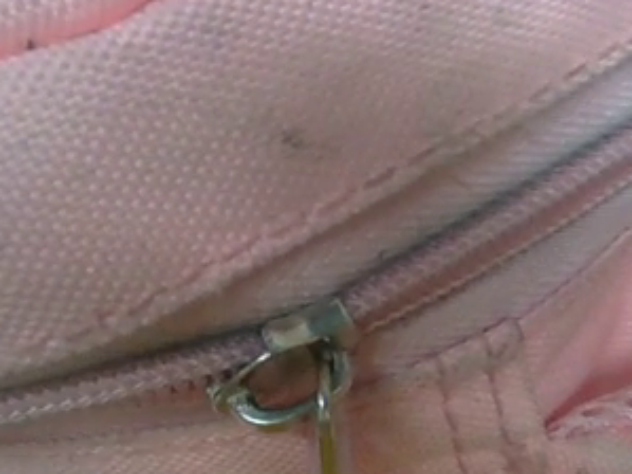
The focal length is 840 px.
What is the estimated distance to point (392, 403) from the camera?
0.284 feet

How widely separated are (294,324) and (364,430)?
1.7 cm

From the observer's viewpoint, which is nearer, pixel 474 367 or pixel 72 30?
pixel 72 30

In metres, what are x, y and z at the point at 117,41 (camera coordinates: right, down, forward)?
(-0.015, -0.015, 0.063)

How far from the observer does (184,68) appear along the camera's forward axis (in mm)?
65

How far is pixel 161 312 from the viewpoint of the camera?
0.072 meters

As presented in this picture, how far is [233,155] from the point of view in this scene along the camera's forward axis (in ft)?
0.227

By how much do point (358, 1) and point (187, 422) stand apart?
4.4cm

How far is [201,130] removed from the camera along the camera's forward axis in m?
0.067

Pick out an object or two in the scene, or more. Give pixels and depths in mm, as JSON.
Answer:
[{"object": "metal zip slider", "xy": [292, 365], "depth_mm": 81}]

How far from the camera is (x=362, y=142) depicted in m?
0.072

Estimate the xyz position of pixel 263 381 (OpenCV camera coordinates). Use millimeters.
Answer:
(-5, 14, 81)

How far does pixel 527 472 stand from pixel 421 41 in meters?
0.048

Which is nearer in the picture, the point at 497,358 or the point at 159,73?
the point at 159,73

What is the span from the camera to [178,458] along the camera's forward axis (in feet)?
0.279

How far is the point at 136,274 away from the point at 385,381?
0.030m

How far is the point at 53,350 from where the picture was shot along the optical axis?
2.81 inches
